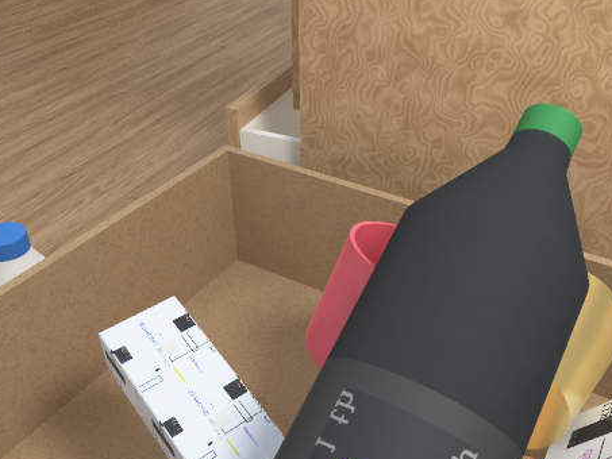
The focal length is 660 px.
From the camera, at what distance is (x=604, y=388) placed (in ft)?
1.611

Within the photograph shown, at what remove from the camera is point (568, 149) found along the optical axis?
0.305 metres

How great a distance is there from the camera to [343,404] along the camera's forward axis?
9.30 inches

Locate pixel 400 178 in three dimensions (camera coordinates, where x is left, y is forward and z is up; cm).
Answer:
(-8.4, 58.9, 4.5)

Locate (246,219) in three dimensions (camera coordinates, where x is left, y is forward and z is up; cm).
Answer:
(5.4, 61.5, 0.9)

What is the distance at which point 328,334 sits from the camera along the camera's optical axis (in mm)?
400

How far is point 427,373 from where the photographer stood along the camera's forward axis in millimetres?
231

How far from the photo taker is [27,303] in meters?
0.442

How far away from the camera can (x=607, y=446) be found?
0.334 meters

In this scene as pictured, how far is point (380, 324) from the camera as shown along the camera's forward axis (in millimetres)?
249

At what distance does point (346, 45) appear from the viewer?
21.53 inches
